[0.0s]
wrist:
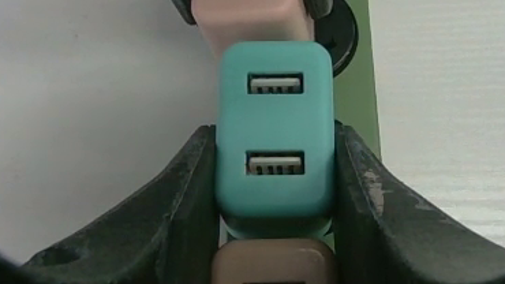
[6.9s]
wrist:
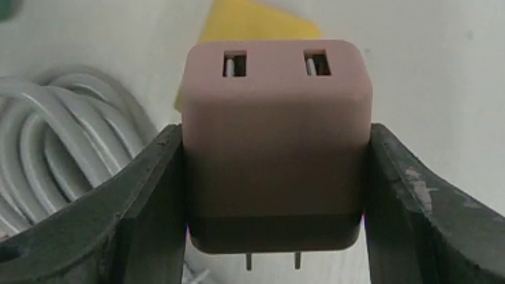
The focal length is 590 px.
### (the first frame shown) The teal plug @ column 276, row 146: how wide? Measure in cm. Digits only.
2.5

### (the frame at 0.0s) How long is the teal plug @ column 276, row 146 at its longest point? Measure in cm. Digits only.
3.9

